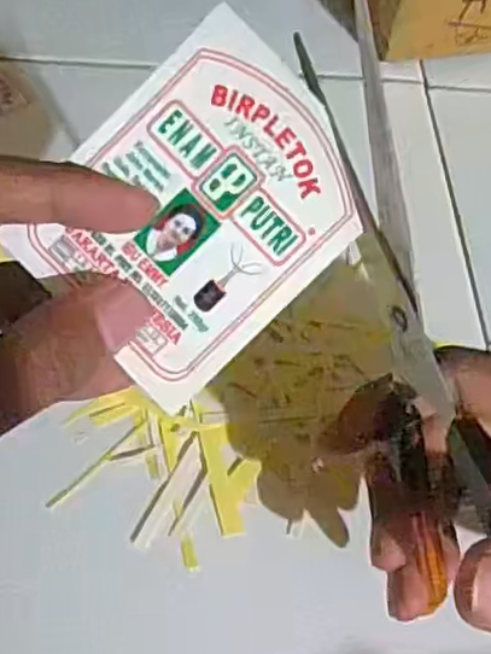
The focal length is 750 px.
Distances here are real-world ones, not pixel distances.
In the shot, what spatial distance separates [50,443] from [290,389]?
0.10 meters

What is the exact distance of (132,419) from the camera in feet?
0.95

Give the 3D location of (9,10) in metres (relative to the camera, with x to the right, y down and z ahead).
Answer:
(-0.131, -0.175, 0.416)

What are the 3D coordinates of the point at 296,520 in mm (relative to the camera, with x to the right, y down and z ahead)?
(18, 70, 275)

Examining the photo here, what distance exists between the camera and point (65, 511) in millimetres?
268

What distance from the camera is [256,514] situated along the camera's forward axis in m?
0.27

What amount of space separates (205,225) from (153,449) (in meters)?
0.12

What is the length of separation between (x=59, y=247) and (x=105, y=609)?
0.13 m

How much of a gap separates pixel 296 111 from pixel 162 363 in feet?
0.23

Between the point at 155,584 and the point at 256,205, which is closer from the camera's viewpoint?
the point at 256,205

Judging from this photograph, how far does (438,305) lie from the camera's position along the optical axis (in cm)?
59.2

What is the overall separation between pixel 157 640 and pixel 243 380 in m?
0.10

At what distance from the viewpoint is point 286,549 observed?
26.9 centimetres

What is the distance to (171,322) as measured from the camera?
7.49 inches

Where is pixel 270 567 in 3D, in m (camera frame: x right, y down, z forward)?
(0.009, 0.085, 0.266)

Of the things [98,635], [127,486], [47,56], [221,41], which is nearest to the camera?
[221,41]

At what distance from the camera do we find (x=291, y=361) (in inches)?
12.06

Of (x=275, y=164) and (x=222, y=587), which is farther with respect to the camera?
(x=222, y=587)

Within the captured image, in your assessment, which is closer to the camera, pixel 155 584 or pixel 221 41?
pixel 221 41

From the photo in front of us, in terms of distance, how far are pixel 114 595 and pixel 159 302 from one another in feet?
0.39

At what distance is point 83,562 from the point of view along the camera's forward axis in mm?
258

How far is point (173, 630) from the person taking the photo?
9.92 inches

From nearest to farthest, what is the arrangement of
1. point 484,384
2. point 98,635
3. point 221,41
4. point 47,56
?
point 221,41
point 484,384
point 98,635
point 47,56
